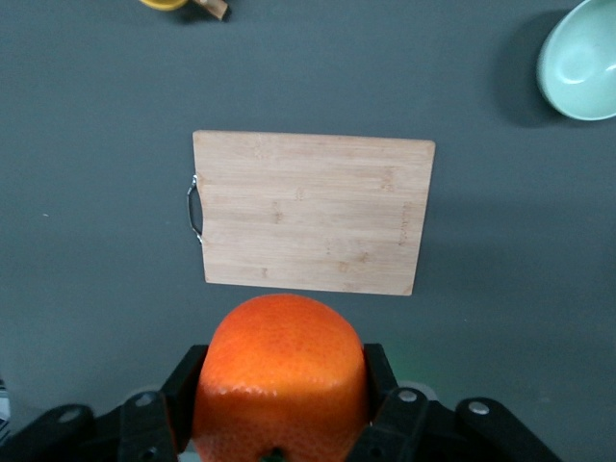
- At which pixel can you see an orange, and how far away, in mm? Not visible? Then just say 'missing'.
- (278, 371), 118 mm
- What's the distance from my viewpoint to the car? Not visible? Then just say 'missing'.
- missing
